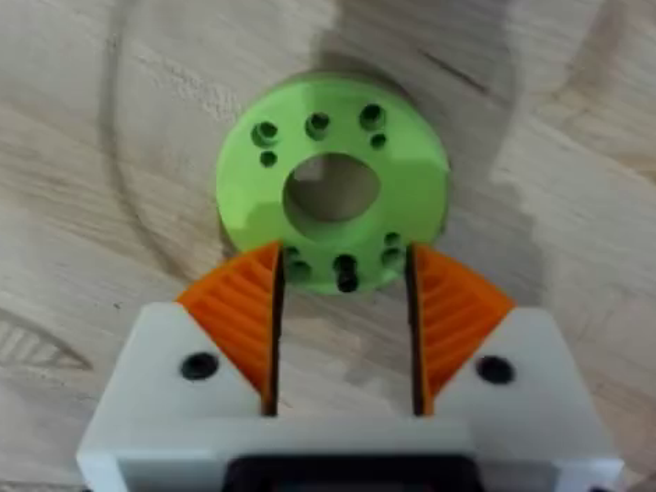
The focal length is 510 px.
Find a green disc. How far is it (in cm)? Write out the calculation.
Pixel: (332, 115)
Endpoints: (240, 119), (421, 241)
Span in the image = sqrt((421 - 240)^2 + (241 - 119)^2) = 218 px
Real span ≈ 8.1 cm
Depth = focal length * real span / span in the image = 510 * 8.1 / 218 = 18.9 cm
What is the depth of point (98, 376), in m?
0.264
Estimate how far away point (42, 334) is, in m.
0.251
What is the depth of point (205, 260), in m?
0.228
